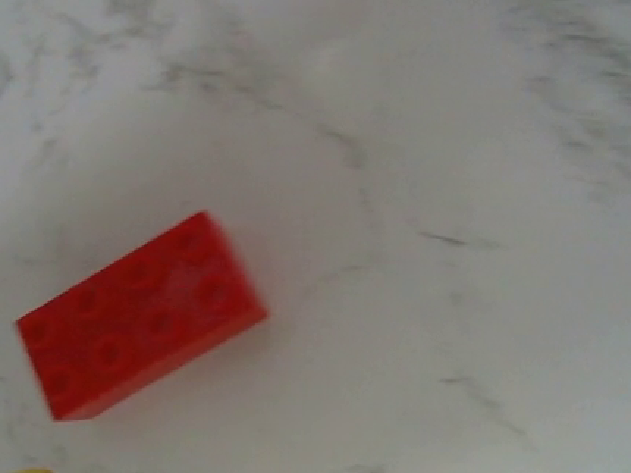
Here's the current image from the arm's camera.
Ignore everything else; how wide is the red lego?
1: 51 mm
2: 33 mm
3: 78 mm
2
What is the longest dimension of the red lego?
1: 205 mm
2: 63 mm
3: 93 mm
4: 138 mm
2
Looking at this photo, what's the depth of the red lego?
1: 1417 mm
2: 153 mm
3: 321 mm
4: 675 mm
2
